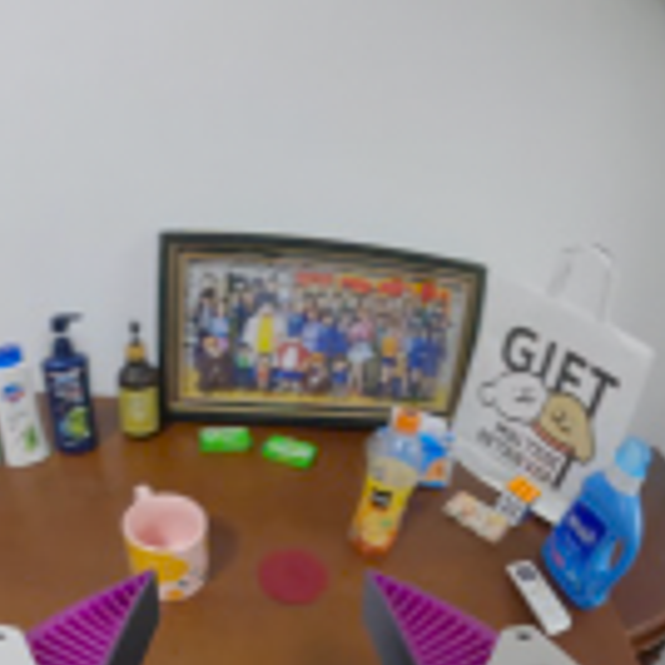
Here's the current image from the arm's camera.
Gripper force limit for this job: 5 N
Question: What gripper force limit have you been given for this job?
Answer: My gripper force limit for this job is 5 N.

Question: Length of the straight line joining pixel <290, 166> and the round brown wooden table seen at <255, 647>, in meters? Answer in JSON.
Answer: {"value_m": 0.765}

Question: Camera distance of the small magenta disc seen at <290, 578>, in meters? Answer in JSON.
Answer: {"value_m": 0.480}

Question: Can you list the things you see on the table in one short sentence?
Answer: I see several bottles, a framed picture, a pink mug, two green packets, a red disc, a white bag, a white remote-like object and some small packages.

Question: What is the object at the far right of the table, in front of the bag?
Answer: A blue bottle with a handle

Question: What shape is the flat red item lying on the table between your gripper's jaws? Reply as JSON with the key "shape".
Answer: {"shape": "round"}

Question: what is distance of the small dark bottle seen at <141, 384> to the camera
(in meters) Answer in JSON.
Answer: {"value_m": 0.668}

